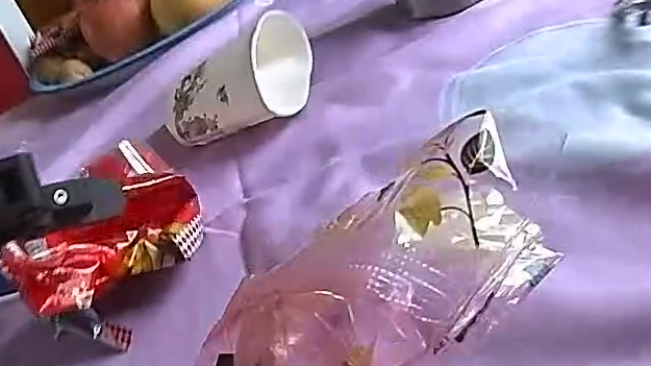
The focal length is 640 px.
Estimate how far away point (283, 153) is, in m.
0.35
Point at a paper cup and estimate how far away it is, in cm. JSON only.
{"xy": [257, 79], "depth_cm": 35.9}
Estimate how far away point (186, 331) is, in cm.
26.4
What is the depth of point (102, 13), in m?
0.61
